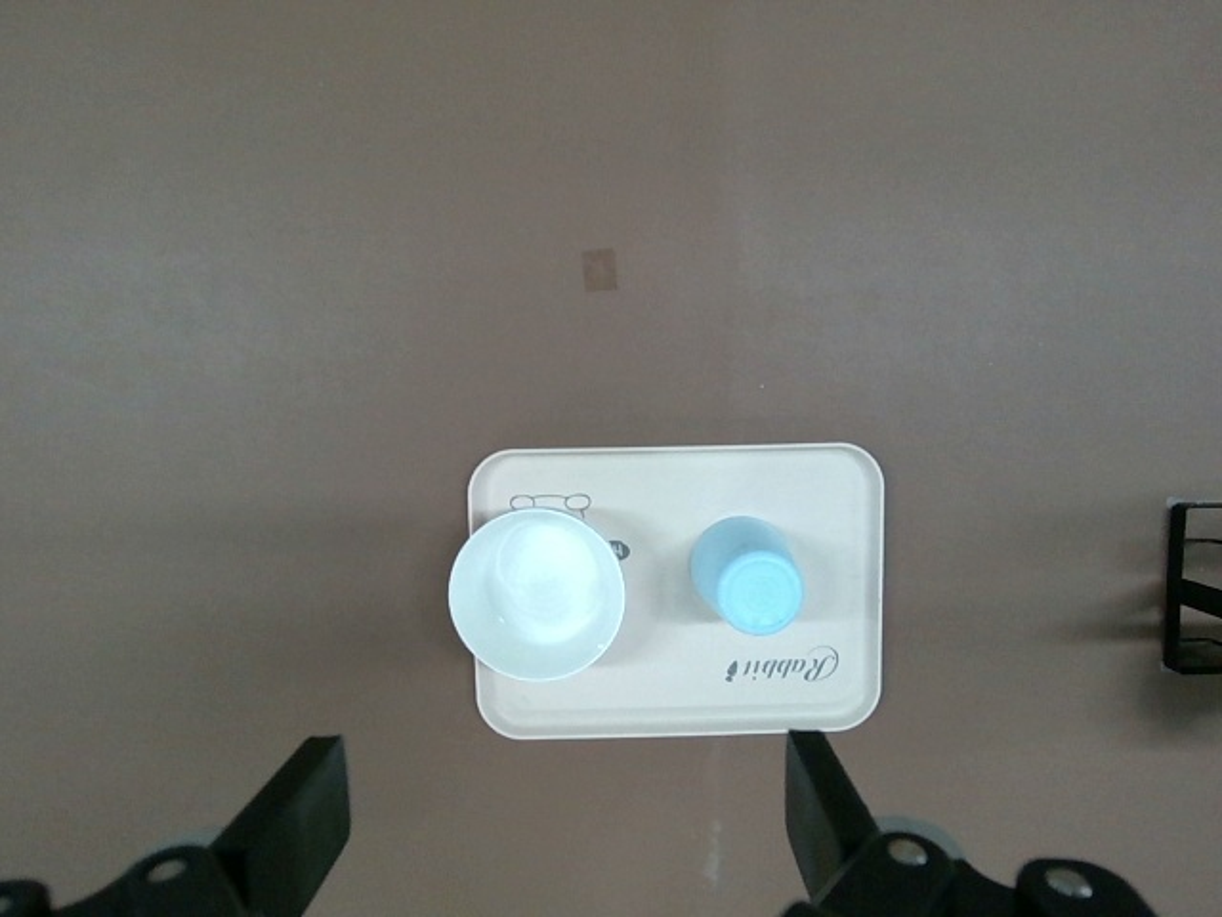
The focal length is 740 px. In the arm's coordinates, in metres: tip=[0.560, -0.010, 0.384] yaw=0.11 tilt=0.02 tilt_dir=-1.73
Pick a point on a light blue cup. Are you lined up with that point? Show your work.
Light blue cup: pixel (745, 572)
Spot straight below the gripper: (606, 495)
Error right in the picture ≈ 0.089 m
Error up in the picture ≈ -0.039 m
Picture right, in the arm's axes = (cos(yaw), sin(yaw)) = (cos(0.11), sin(0.11)) = (0.994, 0.110)
Picture up, in the arm's axes = (-sin(yaw), cos(yaw)) = (-0.110, 0.994)
Move = error right · picture right + error up · picture up = 0.089 · (0.994, 0.110) + (-0.039) · (-0.110, 0.994) = (0.093, -0.029) m
Goal = tip + move = (0.560, -0.010) + (0.093, -0.029) = (0.653, -0.039) m
Length of the move = √(0.093² + (-0.029)²) = 0.097 m
Lined up (within 0.02 m)? 0.097 ≥ 0.02, so no
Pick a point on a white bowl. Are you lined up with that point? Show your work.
White bowl: pixel (537, 577)
Spot straight below the gripper: (606, 495)
Error right in the picture ≈ -0.052 m
Error up in the picture ≈ -0.058 m
Picture right, in the arm's axes = (cos(yaw), sin(yaw)) = (cos(0.11), sin(0.11)) = (0.994, 0.110)
Picture up, in the arm's axes = (-sin(yaw), cos(yaw)) = (-0.110, 0.994)
Move = error right · picture right + error up · picture up = -0.052 · (0.994, 0.110) + (-0.058) · (-0.110, 0.994) = (-0.045, -0.063) m
Goal = tip + move = (0.560, -0.010) + (-0.045, -0.063) = (0.515, -0.073) m
Length of the move = √((-0.045)² + (-0.063)²) = 0.077 m
Lined up (within 0.02 m)? 0.077 ≥ 0.02, so no
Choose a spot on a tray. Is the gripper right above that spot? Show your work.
Tray: pixel (680, 673)
Spot straight below the gripper: (606, 495)
Error right in the picture ≈ 0.053 m
Error up in the picture ≈ -0.139 m
Picture right, in the arm's axes = (cos(yaw), sin(yaw)) = (cos(0.11), sin(0.11)) = (0.994, 0.110)
Picture up, in the arm's axes = (-sin(yaw), cos(yaw)) = (-0.110, 0.994)
Move = error right · picture right + error up · picture up = 0.053 · (0.994, 0.110) + (-0.139) · (-0.110, 0.994) = (0.068, -0.132) m
Goal = tip + move = (0.560, -0.010) + (0.068, -0.132) = (0.628, -0.142) m
Length of the move = √(0.068² + (-0.132)²) = 0.148 m
Lined up (within 0.02 m)? 0.148 ≥ 0.02, so no
